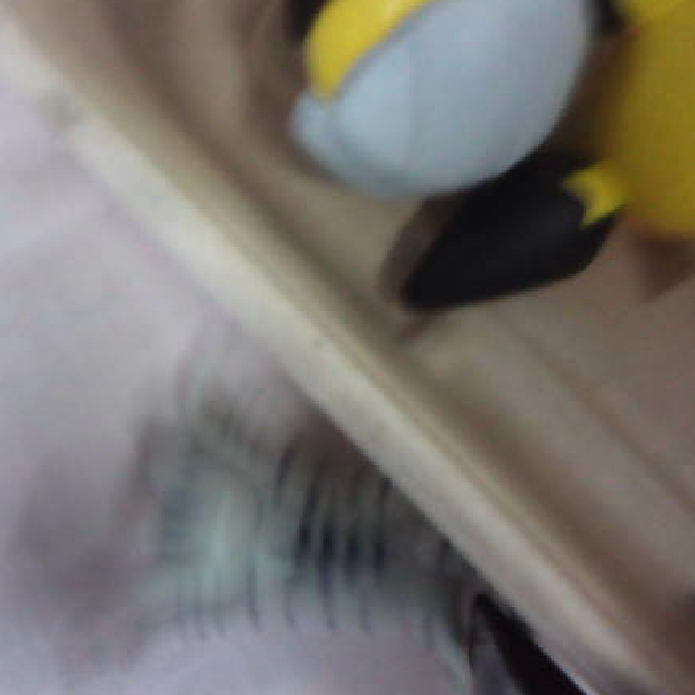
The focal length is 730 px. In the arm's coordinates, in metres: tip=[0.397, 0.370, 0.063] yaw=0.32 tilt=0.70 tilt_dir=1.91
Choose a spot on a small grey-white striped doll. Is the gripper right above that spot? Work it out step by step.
Small grey-white striped doll: pixel (272, 541)
Where the gripper would land: (212, 574)
Gap right in the picture ≈ 0.010 m
Gap up in the picture ≈ 0.005 m
Picture right, in the arm's axes = (cos(yaw), sin(yaw)) = (cos(0.32), sin(0.32)) = (0.949, 0.315)
Picture up, in the arm's axes = (-sin(yaw), cos(yaw)) = (-0.315, 0.949)
Move = gap right × picture right + gap up × picture up = 0.010 × (0.949, 0.315) + 0.005 × (-0.315, 0.949) = (0.008, 0.008) m
Goal = tip + move = (0.397, 0.370) + (0.008, 0.008) = (0.405, 0.378) m
Distance to move = √(0.008² + 0.008²) = 0.011 m
Lined up (within 0.02 m)? 0.011 < 0.02, so yes
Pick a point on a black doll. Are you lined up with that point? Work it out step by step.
Black doll: pixel (512, 246)
Where the gripper would land: (212, 574)
Gap right in the picture ≈ 0.044 m
Gap up in the picture ≈ 0.050 m
Picture right, in the arm's axes = (cos(yaw), sin(yaw)) = (cos(0.32), sin(0.32)) = (0.949, 0.315)
Picture up, in the arm's axes = (-sin(yaw), cos(yaw)) = (-0.315, 0.949)
Move = gap right × picture right + gap up × picture up = 0.044 × (0.949, 0.315) + 0.050 × (-0.315, 0.949) = (0.026, 0.061) m
Goal = tip + move = (0.397, 0.370) + (0.026, 0.061) = (0.423, 0.431) m
Distance to move = √(0.026² + 0.061²) = 0.066 m
Lined up (within 0.02 m)? 0.066 ≥ 0.02, so no
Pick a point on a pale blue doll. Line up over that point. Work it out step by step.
Pale blue doll: pixel (448, 84)
Where the gripper would land: (212, 574)
Gap right in the picture ≈ 0.031 m
Gap up in the picture ≈ 0.064 m
Picture right, in the arm's axes = (cos(yaw), sin(yaw)) = (cos(0.32), sin(0.32)) = (0.949, 0.315)
Picture up, in the arm's axes = (-sin(yaw), cos(yaw)) = (-0.315, 0.949)
Move = gap right × picture right + gap up × picture up = 0.031 × (0.949, 0.315) + 0.064 × (-0.315, 0.949) = (0.009, 0.071) m
Goal = tip + move = (0.397, 0.370) + (0.009, 0.071) = (0.406, 0.441) m
Distance to move = √(0.009² + 0.071²) = 0.072 m
Lined up before moving (within 0.02 m)? 0.072 ≥ 0.02, so no
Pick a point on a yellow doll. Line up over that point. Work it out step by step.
Yellow doll: pixel (689, 117)
Where the gripper would land: (212, 574)
Gap right in the picture ≈ 0.061 m
Gap up in the picture ≈ 0.062 m
Picture right, in the arm's axes = (cos(yaw), sin(yaw)) = (cos(0.32), sin(0.32)) = (0.949, 0.315)
Picture up, in the arm's axes = (-sin(yaw), cos(yaw)) = (-0.315, 0.949)
Move = gap right × picture right + gap up × picture up = 0.061 × (0.949, 0.315) + 0.062 × (-0.315, 0.949) = (0.038, 0.078) m
Goal = tip + move = (0.397, 0.370) + (0.038, 0.078) = (0.435, 0.448) m
Distance to move = √(0.038² + 0.078²) = 0.087 m
Lined up before moving (within 0.02 m)? 0.087 ≥ 0.02, so no
